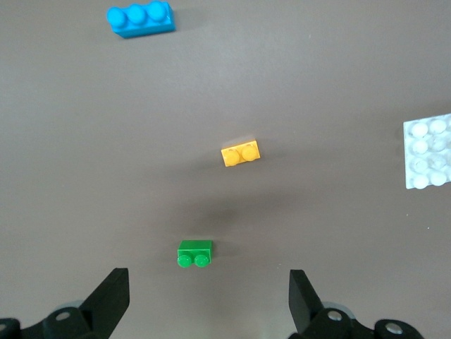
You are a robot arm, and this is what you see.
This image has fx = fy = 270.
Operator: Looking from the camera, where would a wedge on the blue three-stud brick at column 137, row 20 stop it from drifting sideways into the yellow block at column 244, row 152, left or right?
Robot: right
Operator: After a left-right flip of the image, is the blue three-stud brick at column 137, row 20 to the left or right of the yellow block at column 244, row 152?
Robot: right
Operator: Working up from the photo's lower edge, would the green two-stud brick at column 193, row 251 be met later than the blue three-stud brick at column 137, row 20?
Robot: no
